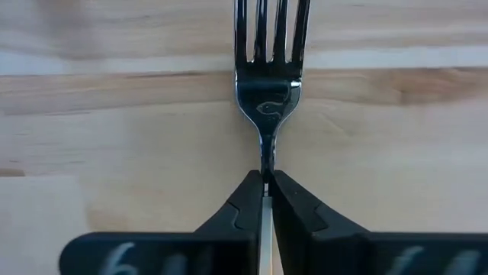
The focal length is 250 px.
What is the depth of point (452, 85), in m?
0.107
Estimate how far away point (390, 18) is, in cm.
9.7
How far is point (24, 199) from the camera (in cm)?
11.9
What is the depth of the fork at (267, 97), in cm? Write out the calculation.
True size ≈ 2.5 cm
Endpoints: (236, 97), (299, 97)
Apparent size = 299 − 236 = 63 px
Depth = focal length × true size / apparent size = 250 × 2.5 / 63 = 9.9 cm
